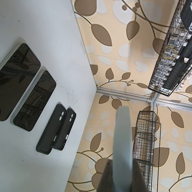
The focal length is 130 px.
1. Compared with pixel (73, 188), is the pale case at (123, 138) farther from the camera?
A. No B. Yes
A
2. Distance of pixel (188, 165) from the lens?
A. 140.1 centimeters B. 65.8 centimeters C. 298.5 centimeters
B
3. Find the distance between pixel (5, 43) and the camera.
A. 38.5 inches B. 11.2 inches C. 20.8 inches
B
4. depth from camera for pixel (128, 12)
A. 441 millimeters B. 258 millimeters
A
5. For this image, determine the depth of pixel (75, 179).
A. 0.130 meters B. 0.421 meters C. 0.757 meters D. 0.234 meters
C
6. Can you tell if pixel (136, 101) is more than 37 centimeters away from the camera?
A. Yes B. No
A
